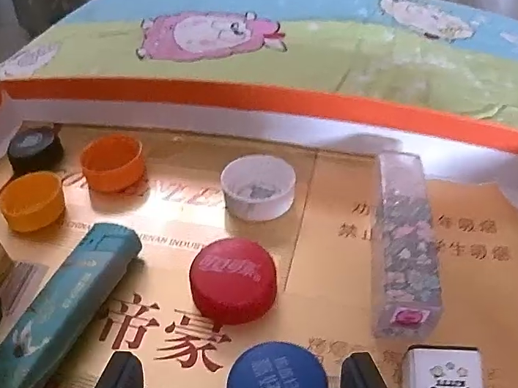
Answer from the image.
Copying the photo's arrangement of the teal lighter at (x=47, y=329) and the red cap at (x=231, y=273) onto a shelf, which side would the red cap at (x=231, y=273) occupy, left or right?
Right

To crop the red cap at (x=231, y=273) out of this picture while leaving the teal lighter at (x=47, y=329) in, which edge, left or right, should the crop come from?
Right

